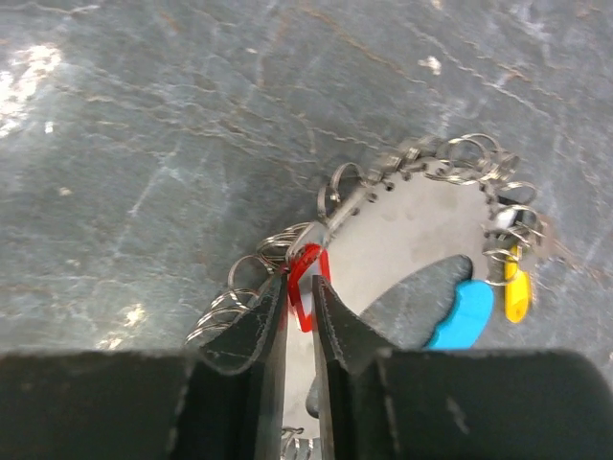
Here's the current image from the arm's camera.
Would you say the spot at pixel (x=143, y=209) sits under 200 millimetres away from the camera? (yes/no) Yes
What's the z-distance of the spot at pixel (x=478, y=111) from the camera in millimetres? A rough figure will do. 177 millimetres
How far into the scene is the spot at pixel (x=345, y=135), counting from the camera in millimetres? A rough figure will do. 157 millimetres
